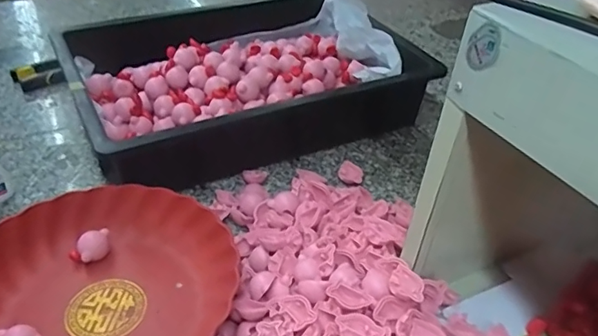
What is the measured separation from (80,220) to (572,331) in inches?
18.32

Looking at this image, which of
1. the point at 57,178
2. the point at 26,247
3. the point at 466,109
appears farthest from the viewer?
the point at 57,178

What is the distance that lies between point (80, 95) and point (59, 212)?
14.2 centimetres

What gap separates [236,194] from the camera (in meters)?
0.58

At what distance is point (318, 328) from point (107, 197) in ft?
0.87

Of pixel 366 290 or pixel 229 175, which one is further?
pixel 229 175

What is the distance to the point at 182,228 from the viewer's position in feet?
1.70

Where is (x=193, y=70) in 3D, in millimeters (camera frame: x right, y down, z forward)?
(-130, -119, 641)

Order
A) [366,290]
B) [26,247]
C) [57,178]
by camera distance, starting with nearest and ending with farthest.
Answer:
[366,290]
[26,247]
[57,178]

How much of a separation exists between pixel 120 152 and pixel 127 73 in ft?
0.66

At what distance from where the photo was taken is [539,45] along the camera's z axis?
278 millimetres

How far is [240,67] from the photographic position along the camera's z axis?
27.10 inches

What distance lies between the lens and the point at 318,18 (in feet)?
2.77

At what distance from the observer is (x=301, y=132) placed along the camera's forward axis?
0.63 m

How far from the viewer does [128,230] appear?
20.80 inches

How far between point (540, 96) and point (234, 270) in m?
0.28

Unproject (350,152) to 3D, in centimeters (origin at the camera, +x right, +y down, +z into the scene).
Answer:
(6.7, -2.0, 66.8)

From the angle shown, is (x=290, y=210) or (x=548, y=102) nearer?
(x=548, y=102)

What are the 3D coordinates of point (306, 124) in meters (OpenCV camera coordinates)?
(0.009, -0.052, 0.630)

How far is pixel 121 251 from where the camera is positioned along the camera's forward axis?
1.728 feet

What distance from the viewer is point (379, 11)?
3.332ft

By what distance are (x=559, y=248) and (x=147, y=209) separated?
419mm

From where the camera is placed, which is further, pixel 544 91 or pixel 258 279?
pixel 258 279
